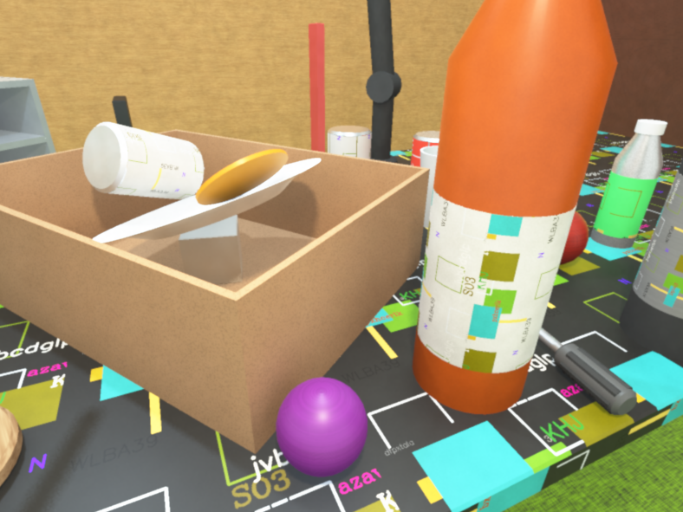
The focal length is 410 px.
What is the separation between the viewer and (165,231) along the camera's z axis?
0.347 m

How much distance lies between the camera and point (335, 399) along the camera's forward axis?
240mm

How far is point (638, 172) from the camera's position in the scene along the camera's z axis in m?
0.506

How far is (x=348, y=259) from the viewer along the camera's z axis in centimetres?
32.1

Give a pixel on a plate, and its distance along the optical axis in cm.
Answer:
(203,217), 33.6 cm

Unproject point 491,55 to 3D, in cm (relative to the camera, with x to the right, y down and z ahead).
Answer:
(7.5, -10.0, 20.5)

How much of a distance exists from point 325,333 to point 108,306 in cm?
15.7

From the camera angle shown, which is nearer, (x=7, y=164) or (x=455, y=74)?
(x=455, y=74)

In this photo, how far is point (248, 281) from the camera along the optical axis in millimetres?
458

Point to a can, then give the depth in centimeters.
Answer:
(141,163), 43.3 centimeters

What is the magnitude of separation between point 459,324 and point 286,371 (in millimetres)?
120

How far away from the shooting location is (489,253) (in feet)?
0.800

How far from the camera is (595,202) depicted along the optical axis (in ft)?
2.334

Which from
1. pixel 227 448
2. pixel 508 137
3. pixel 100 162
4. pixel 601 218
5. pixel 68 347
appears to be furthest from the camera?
pixel 601 218

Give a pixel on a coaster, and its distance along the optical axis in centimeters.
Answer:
[241, 177], 40.3 centimeters

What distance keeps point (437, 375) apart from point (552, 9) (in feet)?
0.767

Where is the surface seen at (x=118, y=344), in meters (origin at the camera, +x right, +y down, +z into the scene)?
(-0.168, 0.067, 0.311)

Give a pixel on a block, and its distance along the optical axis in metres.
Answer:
(213,252), 0.432 metres

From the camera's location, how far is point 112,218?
56.2cm

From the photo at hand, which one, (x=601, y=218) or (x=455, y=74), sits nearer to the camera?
(x=455, y=74)

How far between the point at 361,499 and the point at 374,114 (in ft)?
2.229
